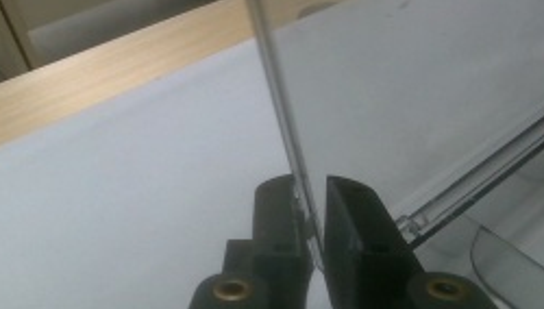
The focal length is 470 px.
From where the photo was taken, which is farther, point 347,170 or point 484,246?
point 484,246

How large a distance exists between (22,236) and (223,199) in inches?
3.32

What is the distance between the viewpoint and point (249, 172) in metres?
0.214

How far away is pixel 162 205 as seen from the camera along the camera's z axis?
0.201 metres

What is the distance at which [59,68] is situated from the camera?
1.094 ft

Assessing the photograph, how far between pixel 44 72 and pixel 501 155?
297 mm

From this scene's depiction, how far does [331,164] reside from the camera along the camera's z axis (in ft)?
0.347

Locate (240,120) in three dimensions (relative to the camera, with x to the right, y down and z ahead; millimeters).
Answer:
(-16, -17, 243)

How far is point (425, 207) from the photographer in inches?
5.06

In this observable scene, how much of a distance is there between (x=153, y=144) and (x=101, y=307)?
8.9 centimetres

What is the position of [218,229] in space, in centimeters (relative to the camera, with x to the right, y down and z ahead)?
(-2.2, 3.1, 19.0)

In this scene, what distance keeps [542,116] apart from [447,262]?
6.3 centimetres

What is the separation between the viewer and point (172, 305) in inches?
6.47

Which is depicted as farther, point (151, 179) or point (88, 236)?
point (151, 179)

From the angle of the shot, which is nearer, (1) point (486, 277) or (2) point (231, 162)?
(1) point (486, 277)

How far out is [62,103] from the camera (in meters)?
0.303

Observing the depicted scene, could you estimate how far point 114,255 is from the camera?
7.17 inches
